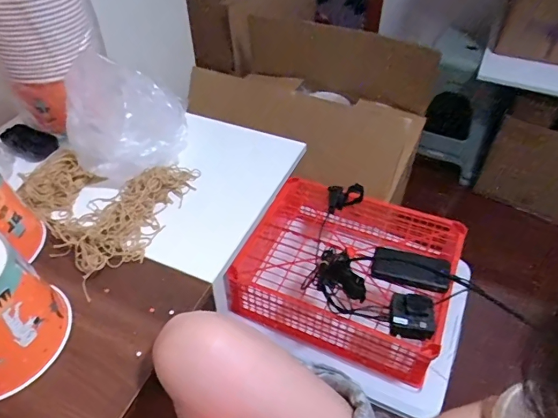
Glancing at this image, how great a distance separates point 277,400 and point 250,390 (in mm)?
32

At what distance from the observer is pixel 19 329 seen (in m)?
0.454

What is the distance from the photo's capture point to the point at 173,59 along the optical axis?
142.7 cm

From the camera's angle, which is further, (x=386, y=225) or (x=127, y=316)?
(x=386, y=225)

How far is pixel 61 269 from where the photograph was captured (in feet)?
1.939

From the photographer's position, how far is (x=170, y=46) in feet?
4.529

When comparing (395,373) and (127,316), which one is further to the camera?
(395,373)

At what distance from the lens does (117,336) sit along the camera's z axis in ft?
1.731

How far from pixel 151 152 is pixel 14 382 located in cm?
37.6

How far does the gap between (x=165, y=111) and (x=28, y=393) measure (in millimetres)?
450

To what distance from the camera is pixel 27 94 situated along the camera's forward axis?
718 mm

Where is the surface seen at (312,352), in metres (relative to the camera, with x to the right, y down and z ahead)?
(0.077, 0.328, 0.973)

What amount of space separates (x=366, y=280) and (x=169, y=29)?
3.260 feet

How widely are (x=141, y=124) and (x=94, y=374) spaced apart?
415mm

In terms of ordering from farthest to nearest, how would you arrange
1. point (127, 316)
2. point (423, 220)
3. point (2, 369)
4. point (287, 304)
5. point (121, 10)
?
1. point (121, 10)
2. point (423, 220)
3. point (287, 304)
4. point (127, 316)
5. point (2, 369)

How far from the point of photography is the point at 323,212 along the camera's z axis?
115.0cm

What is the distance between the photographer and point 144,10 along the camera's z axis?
1.356 meters

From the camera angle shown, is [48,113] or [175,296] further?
[48,113]

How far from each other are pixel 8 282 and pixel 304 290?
0.591 meters

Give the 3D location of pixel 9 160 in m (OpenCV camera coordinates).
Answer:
(-0.461, -0.083, 0.724)

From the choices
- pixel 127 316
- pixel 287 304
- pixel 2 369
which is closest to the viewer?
pixel 2 369

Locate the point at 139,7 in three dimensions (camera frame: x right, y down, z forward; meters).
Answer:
(-0.439, -0.637, 1.340)

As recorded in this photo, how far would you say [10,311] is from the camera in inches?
17.35
